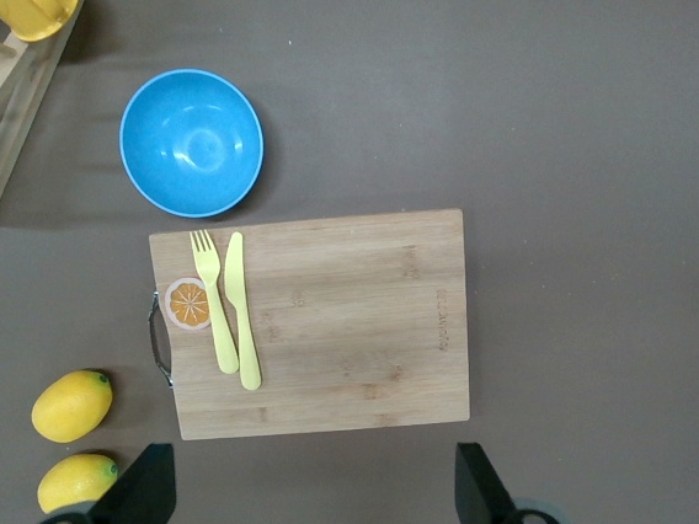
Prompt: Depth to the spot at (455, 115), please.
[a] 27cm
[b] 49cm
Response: [b] 49cm

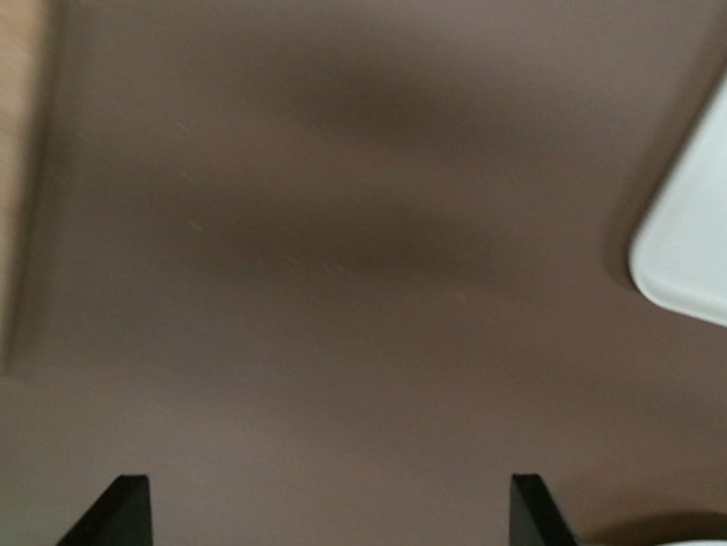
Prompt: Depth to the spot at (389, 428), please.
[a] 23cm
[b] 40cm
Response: [b] 40cm

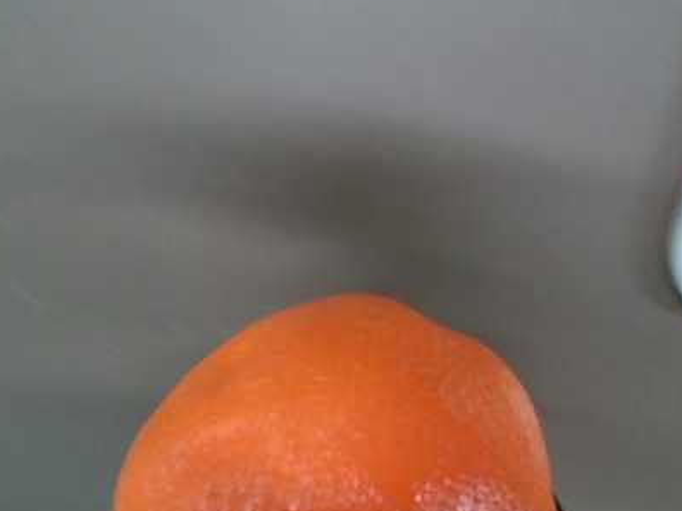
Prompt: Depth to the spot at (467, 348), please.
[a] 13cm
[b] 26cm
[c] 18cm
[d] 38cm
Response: [a] 13cm

